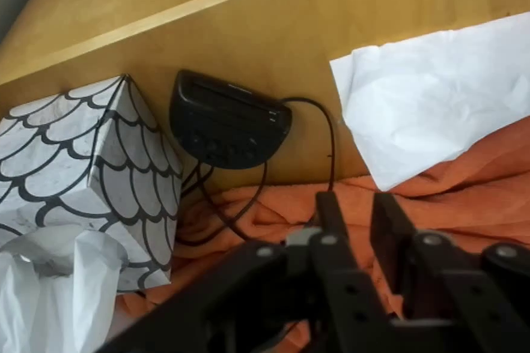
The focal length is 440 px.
Q: Could a parallel gripper set to 20 cm close around the small black alarm clock at (231, 123)? Return a boolean.
A: true
Q: How far does the orange cloth at (488, 196) lie from the point of view of this shot? Use a full sentence.
A: The range from the camera to the orange cloth at (488, 196) is 43.0 cm.
Q: How far is the white tissue at (434, 88) from me, looking through this camera? Use a full sentence.
A: Along the camera's viewing axis, the white tissue at (434, 88) is 36.3 cm out.
Q: Estimate depth: the patterned tissue box at (76, 165). Use a full sentence.
A: From where the picture was taken, the patterned tissue box at (76, 165) is about 28.0 cm away.
Q: depth from camera for the small black alarm clock at (231, 123)
Use a full sentence.
A: From the lens, the small black alarm clock at (231, 123) is about 34.6 cm away.
